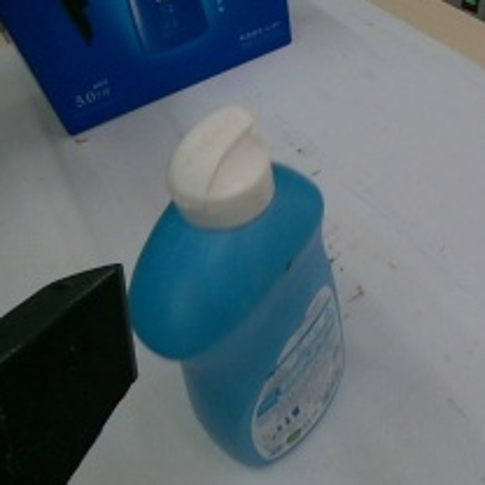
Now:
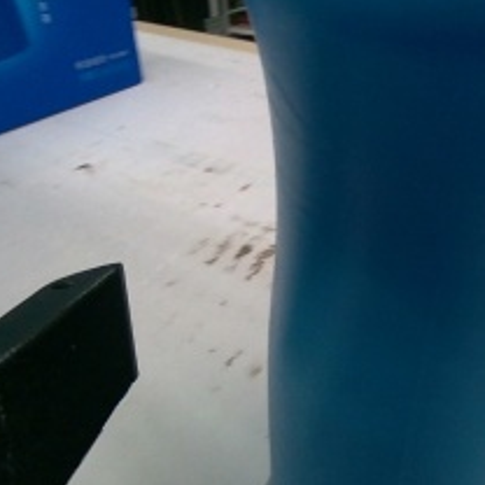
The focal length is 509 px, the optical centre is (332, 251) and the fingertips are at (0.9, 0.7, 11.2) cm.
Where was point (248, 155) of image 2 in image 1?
[331, 142]
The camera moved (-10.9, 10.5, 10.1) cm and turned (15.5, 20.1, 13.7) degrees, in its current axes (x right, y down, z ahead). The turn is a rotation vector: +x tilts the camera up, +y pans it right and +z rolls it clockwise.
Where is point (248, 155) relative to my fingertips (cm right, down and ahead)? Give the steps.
Same point in image 1: (331, 142)
Lens distortion: small
Without the rotation = (331, 142) rotated by (-15.5, -20.1, -13.7) degrees = (136, 305)
Disparity in y = 305 - 155 = 150 px
Pixels from centre = 305 - 251 = 54 px
Depth = (focal length × move down - pixels from centre × move ahead) / disparity = (509 × 10.5 - 54 × 10.1) / 150 = (5344.5 - 545.4) / 150 = 4799.1 / 150 = 32.0 cm
Right of the camera = (x - centre x) × depth / focal length = (248 - 332) × 32.0 / 509 = -5.3 cm
Down from the camera = (y - centre y) × depth / focal length = (155 - 251) × 32.0 / 509 = -6.0 cm
From the fingertips = (right, down, depth) - fingertips = (-5.3, -6.0, 32.0) - (0.9, 0.7, 11.2) = (-6.2, -6.7, 20.8) cm
Between the fingers? no
